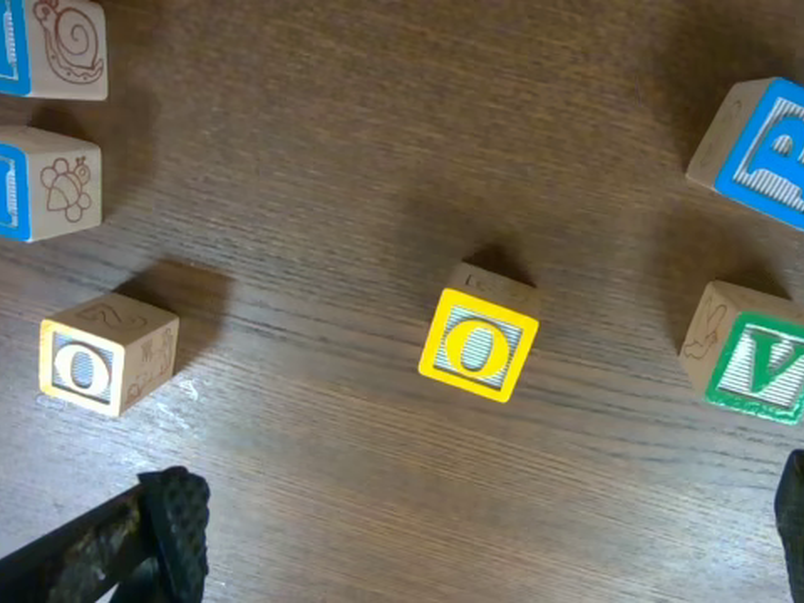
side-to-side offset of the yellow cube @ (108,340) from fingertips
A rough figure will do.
Left 12 centimeters.
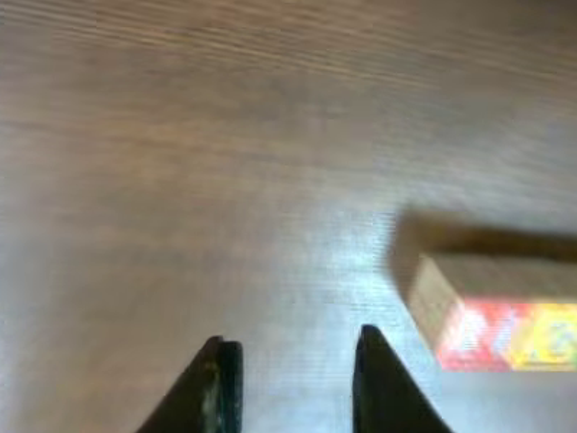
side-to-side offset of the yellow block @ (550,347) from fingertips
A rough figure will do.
Right 10 centimeters.
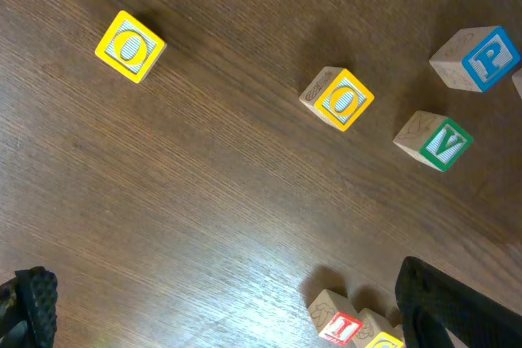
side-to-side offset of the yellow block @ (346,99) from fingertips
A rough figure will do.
Right 9 centimeters.
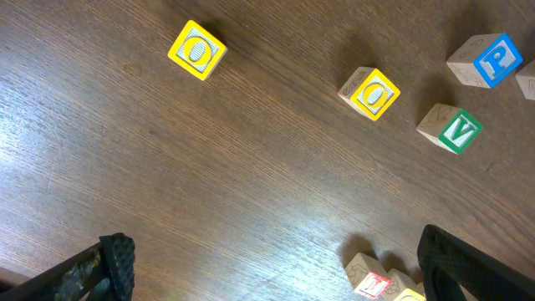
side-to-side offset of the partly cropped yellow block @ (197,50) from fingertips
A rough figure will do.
Left 5 centimeters.
